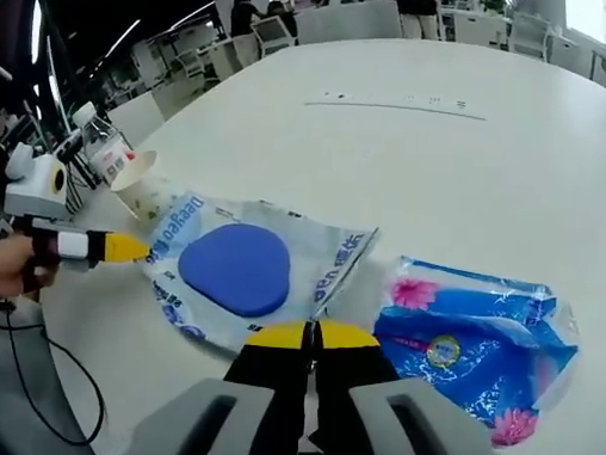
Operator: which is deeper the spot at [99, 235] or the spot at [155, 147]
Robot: The spot at [155, 147]
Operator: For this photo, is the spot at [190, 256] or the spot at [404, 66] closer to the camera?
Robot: The spot at [190, 256]
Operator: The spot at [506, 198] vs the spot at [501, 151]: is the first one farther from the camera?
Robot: No
